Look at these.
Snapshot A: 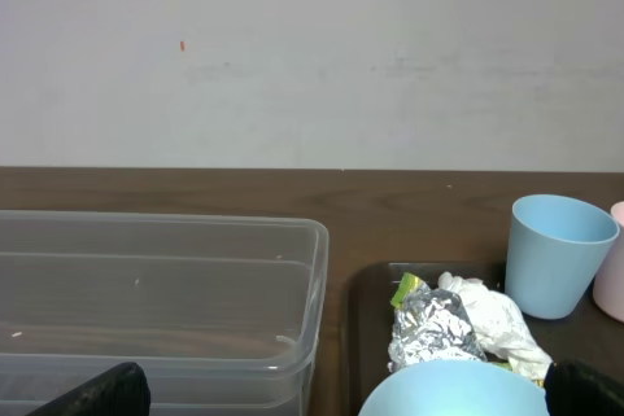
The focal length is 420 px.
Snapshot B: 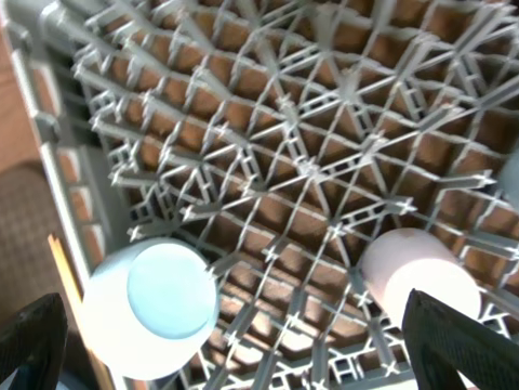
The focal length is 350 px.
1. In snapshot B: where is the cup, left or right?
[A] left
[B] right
A
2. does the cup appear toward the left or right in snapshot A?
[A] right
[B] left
A
